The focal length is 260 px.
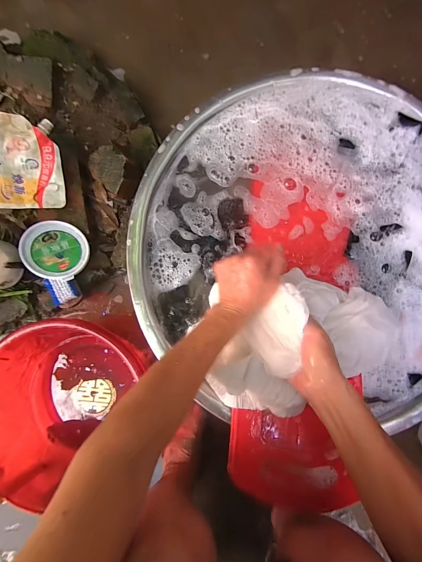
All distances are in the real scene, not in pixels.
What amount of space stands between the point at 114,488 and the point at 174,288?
0.301 meters

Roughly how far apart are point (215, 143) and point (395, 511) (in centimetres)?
56.6

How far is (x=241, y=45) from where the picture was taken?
66.5cm

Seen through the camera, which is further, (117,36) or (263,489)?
(117,36)

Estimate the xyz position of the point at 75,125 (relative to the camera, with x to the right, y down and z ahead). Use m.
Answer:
(-0.322, -0.371, 0.658)

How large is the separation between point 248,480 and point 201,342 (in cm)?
23.7

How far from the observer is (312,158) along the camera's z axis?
0.465 meters

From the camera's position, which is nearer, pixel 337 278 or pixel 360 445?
pixel 360 445

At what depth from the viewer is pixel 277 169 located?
47.0 cm

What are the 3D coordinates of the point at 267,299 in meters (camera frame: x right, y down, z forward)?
(0.079, 0.028, 0.349)

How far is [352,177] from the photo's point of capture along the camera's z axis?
18.03 inches

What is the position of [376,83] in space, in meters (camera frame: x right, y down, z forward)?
(0.302, -0.355, 0.468)

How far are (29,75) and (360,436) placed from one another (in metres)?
0.936

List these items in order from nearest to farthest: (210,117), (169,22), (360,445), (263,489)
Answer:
(360,445), (263,489), (210,117), (169,22)

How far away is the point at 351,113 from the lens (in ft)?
1.526

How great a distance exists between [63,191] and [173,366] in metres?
0.493

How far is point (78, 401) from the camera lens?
0.576 m

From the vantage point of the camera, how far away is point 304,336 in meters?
0.313

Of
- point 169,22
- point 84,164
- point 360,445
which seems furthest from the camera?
point 169,22

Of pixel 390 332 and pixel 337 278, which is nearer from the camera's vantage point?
pixel 390 332

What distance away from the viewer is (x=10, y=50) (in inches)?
24.91

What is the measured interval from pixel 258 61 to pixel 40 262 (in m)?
0.707

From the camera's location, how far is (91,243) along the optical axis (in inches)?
23.66
